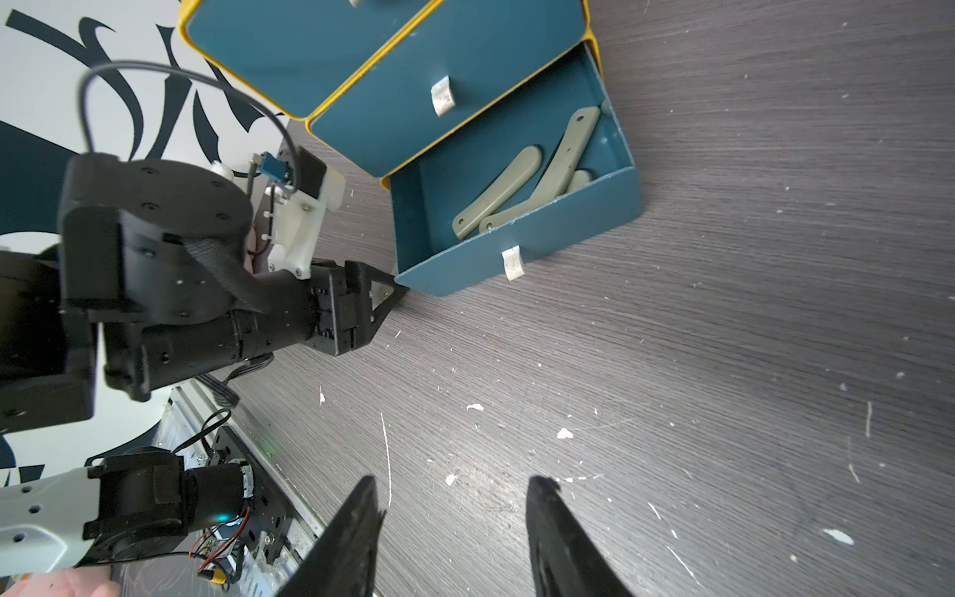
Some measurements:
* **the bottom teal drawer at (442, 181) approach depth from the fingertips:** 11.9 inches
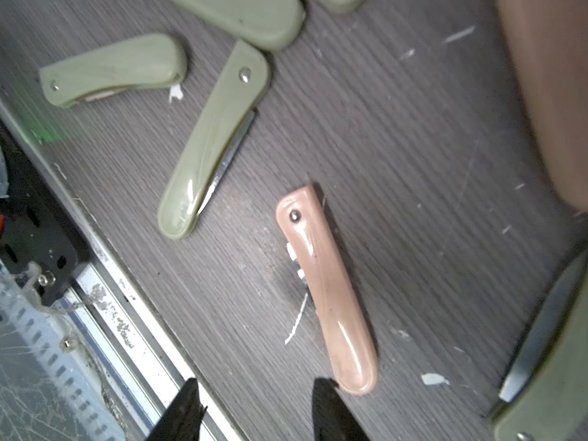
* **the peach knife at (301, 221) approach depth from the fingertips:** 2.3 inches
